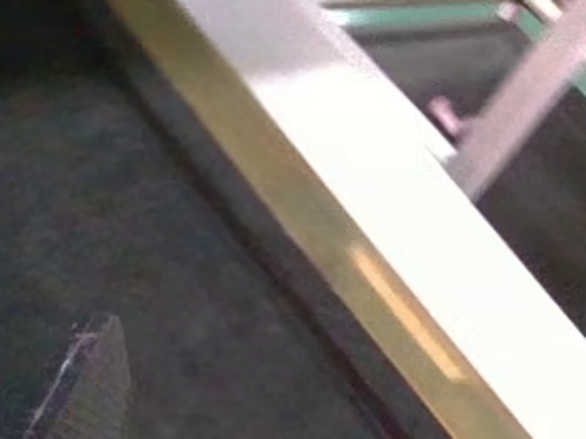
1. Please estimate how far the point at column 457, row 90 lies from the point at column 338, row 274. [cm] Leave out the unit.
120.3
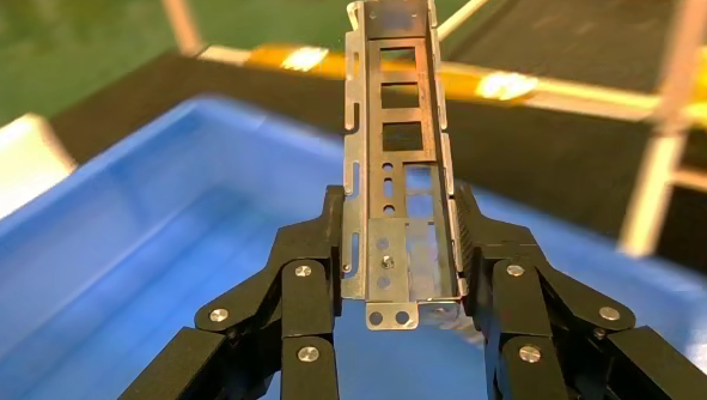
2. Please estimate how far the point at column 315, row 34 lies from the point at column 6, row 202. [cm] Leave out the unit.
304.0
